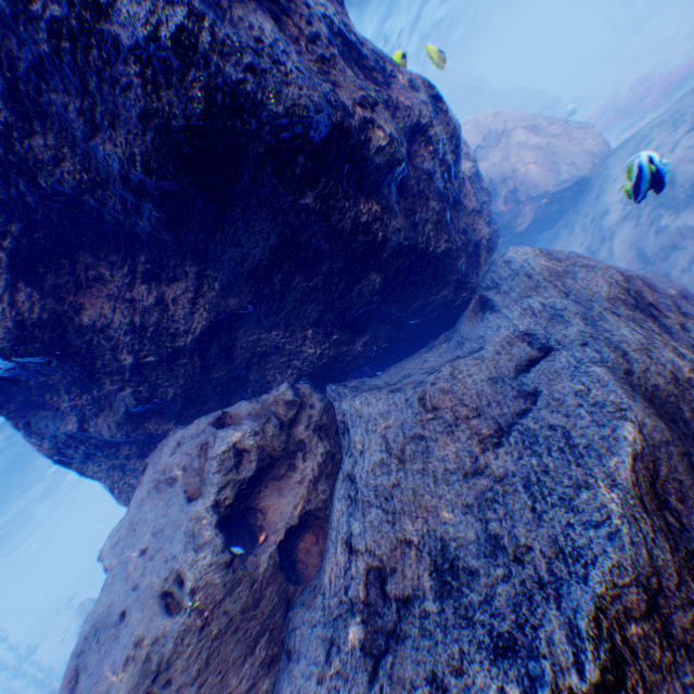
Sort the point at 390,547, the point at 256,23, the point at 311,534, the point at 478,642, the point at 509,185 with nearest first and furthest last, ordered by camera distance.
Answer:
1. the point at 478,642
2. the point at 256,23
3. the point at 390,547
4. the point at 311,534
5. the point at 509,185

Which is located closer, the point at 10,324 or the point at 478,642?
the point at 478,642

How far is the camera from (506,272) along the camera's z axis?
4.52 m

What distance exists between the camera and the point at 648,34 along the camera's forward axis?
2822cm

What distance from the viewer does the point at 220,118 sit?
2381mm

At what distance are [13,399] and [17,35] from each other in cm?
359

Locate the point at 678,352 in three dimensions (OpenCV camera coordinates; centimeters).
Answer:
(277, 5, 290)

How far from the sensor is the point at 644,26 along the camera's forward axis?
32.4 m

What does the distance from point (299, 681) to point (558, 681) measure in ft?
6.53

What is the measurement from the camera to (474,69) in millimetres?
59656

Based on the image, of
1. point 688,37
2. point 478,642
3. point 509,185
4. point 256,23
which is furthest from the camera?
point 688,37

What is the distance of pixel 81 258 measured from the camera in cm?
317

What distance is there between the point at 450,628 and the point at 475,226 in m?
4.98

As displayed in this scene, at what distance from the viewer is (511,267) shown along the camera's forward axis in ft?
14.7

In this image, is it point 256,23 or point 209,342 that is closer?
point 256,23

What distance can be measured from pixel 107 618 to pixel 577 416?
4.40 metres

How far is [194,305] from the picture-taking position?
3.69m

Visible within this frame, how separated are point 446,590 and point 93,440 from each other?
439cm

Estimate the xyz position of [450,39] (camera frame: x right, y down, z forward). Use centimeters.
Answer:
(961, -2852, 3219)

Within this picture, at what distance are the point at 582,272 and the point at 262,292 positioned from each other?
366cm

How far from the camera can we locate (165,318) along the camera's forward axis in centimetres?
363

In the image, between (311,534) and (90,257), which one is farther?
(311,534)

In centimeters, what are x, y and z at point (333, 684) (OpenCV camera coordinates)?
(-9, 233, 239)
